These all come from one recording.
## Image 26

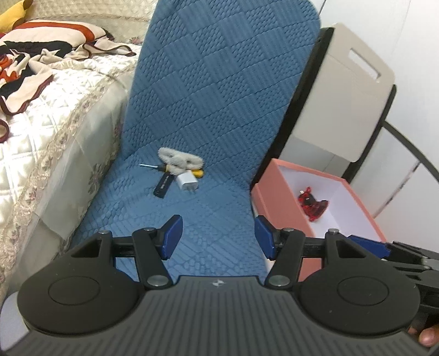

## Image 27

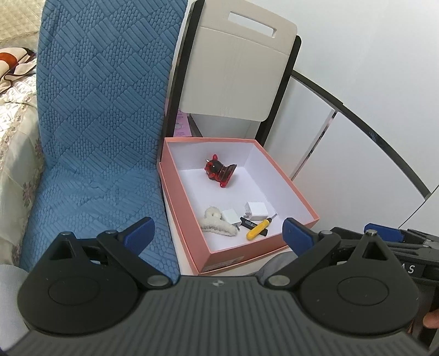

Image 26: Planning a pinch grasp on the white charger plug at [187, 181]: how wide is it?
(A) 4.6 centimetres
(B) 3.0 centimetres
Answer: A
